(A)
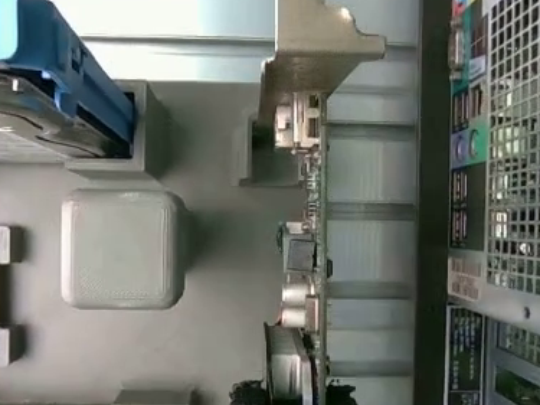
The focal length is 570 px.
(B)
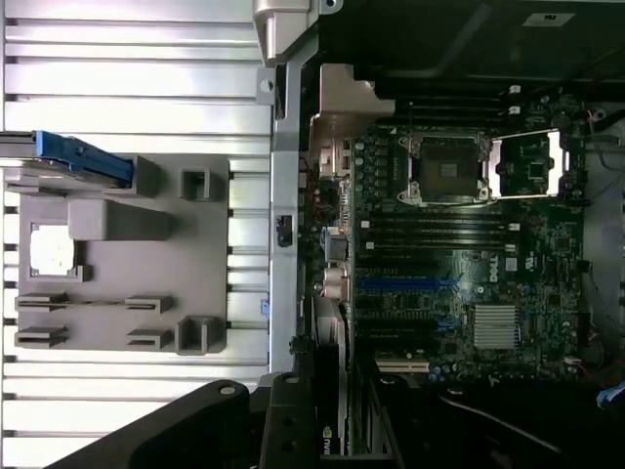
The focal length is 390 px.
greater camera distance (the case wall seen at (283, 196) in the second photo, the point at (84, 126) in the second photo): The point at (84, 126) in the second photo.
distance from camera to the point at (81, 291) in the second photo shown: 398 millimetres.
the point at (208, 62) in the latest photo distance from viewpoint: 404 millimetres.
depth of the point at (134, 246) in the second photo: 399 millimetres.
